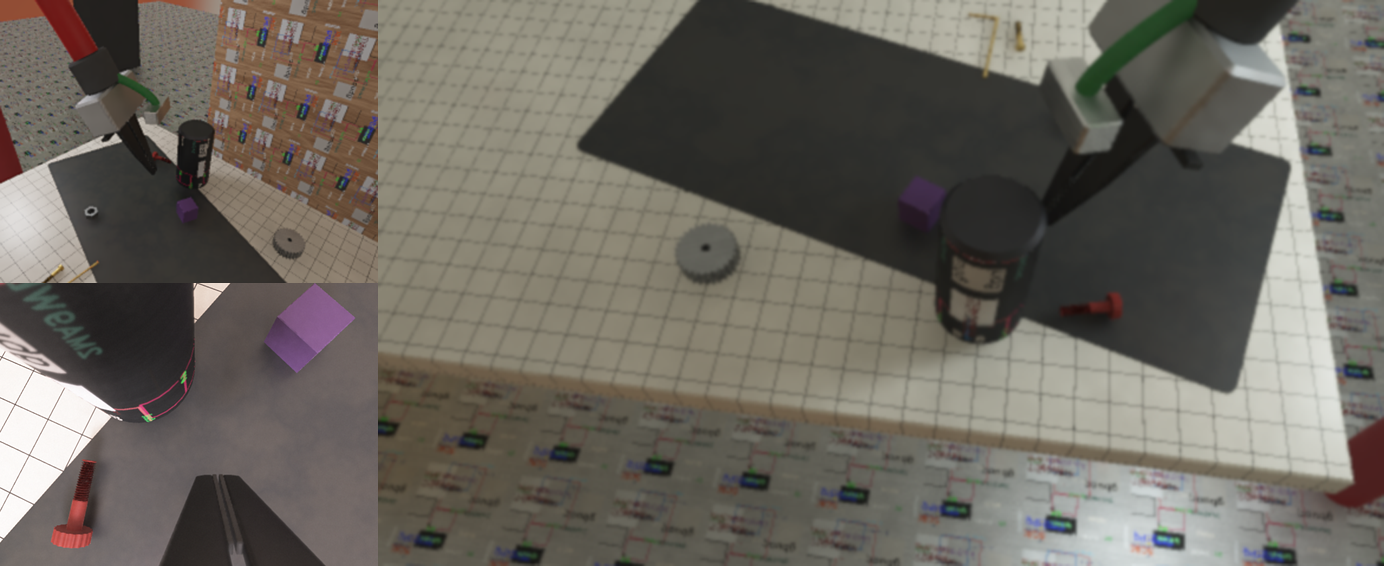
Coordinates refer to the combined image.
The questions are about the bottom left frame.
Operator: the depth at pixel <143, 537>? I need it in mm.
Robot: I'd estimate 141 mm.
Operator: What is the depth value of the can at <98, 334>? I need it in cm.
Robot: Roughly 5.6 cm.
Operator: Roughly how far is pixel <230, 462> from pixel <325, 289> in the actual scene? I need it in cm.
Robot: ~12.4 cm
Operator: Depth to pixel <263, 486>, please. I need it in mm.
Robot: Around 144 mm.
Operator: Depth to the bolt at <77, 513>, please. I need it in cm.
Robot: It's roughly 13.1 cm from the lens.
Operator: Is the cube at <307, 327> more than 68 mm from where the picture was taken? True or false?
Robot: true
